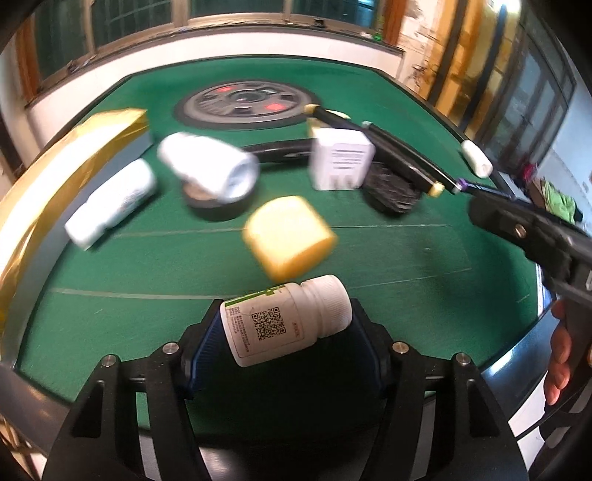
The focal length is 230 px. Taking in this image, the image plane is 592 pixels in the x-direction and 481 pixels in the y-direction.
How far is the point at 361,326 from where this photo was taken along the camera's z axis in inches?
3.51

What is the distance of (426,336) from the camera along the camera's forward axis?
133mm

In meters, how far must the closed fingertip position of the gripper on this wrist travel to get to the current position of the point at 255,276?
0.03

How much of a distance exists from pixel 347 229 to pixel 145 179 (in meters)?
0.18

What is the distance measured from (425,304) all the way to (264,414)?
0.14 m

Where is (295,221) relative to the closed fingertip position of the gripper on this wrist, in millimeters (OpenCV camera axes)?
(6, -47, 2)

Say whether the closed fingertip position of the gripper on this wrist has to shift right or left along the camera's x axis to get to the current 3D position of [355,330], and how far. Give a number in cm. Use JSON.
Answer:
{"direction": "right", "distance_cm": 3.1}

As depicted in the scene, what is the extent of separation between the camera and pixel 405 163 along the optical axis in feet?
0.59

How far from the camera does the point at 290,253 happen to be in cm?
12.2

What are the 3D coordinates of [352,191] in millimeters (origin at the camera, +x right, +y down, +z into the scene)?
(64, -49, 207)

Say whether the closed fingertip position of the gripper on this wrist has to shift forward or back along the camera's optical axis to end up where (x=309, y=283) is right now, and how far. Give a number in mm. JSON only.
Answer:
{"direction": "back", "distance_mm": 27}

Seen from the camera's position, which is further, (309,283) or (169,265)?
(169,265)

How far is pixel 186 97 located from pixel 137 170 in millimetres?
257

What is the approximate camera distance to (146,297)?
5.23 inches

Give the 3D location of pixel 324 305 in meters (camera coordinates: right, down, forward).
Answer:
(0.017, 0.027, 0.095)

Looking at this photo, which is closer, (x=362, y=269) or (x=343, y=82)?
(x=362, y=269)

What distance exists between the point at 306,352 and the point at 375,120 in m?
0.35

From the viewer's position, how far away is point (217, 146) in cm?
16.0

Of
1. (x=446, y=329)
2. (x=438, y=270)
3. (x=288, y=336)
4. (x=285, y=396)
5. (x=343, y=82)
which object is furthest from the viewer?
(x=343, y=82)

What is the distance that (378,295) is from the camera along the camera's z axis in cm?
15.0

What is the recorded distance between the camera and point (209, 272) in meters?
0.15

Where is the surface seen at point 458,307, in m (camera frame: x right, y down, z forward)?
(0.147, 0.055, 0.147)

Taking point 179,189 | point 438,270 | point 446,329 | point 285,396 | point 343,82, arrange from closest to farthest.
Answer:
point 285,396
point 446,329
point 438,270
point 179,189
point 343,82

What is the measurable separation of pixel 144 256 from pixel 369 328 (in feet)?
0.52

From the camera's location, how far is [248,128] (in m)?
0.26

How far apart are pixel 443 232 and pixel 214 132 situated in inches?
11.17

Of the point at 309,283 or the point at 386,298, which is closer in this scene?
the point at 309,283
